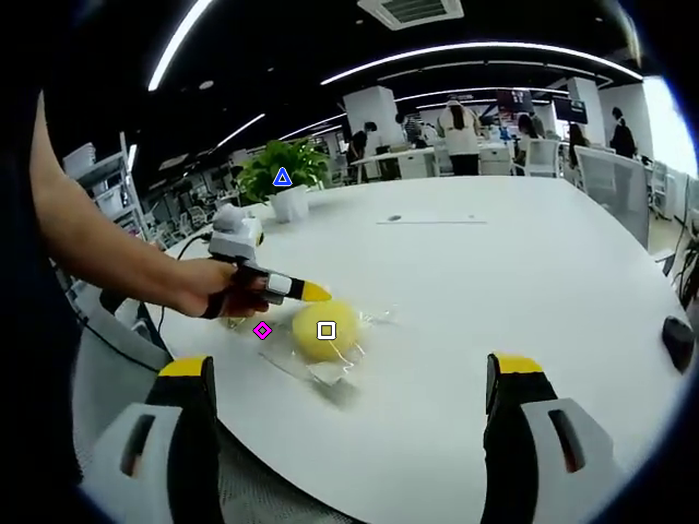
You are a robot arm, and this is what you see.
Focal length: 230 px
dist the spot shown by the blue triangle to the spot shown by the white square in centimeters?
70.5 centimeters
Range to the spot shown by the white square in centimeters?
25.4 centimeters
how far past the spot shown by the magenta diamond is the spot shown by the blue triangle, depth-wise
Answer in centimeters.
46.6 centimeters
